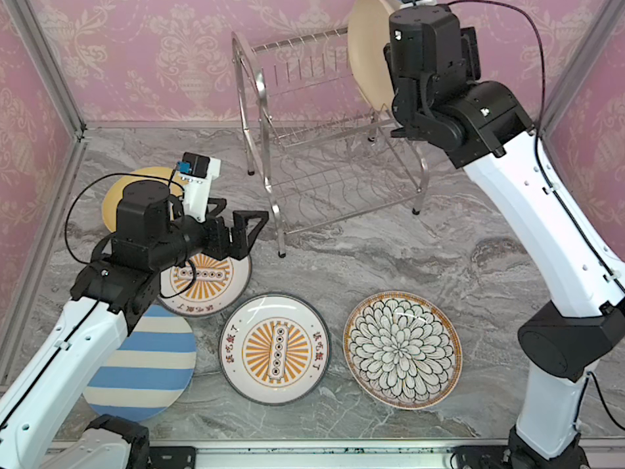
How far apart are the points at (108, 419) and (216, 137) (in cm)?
69.5
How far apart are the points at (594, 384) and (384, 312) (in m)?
0.368
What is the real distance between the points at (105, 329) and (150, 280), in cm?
7.9
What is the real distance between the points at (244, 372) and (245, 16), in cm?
70.3
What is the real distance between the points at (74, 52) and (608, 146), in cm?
119.3
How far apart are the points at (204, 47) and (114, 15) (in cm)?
19.8
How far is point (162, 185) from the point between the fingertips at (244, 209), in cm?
18.6
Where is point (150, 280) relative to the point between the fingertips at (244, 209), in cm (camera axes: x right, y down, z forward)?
-9.5, 6.9, -19.5
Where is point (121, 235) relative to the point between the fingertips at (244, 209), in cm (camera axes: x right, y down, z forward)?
-13.2, 1.7, -18.6
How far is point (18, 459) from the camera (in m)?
0.413
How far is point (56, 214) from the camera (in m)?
1.113
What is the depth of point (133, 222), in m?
0.573
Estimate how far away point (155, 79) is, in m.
1.172
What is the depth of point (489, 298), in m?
0.942
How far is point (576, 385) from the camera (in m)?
0.542
